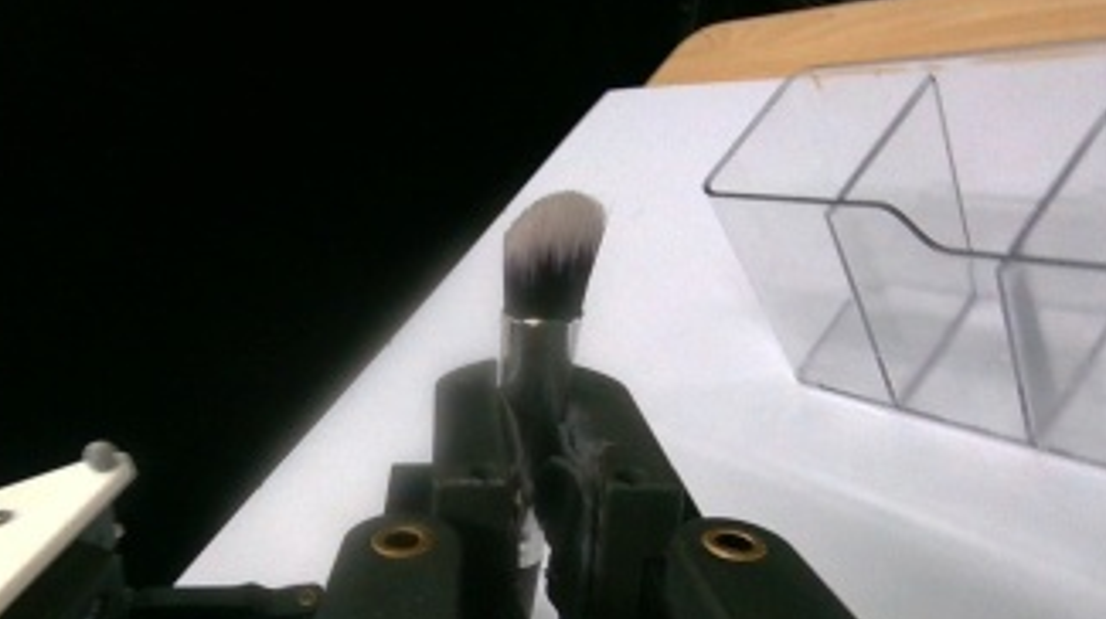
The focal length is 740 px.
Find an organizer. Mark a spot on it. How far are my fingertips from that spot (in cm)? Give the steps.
Where the fingertips would meet: at (509, 437), depth ≈ 11.2 cm
Organizer: at (940, 192), depth ≈ 22.8 cm
Forward = object depth − fingertip depth = 22.8 − 11.2 = 11.6 cm
Right of the fingertips ≈ 14.3 cm
Down from the fingertips ≈ -6.9 cm
Total distance = √(forward² + right² + down²) = √(11.6² + 14.3² + (-6.9)²) = 19.7 cm
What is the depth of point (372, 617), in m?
0.062
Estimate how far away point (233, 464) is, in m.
0.913
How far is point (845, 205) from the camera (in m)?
0.201
